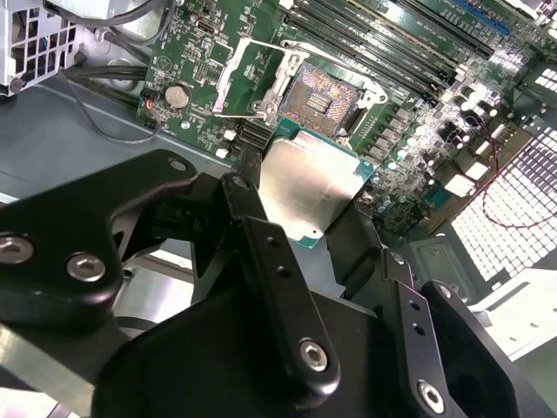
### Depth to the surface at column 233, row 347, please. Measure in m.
0.067 metres

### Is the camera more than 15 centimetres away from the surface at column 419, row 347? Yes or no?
no

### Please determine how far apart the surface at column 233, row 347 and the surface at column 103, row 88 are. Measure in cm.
32.1 centimetres

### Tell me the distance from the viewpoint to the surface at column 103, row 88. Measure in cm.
31.4 centimetres

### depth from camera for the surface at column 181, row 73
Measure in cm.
29.2 centimetres

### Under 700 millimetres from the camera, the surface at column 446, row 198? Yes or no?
yes

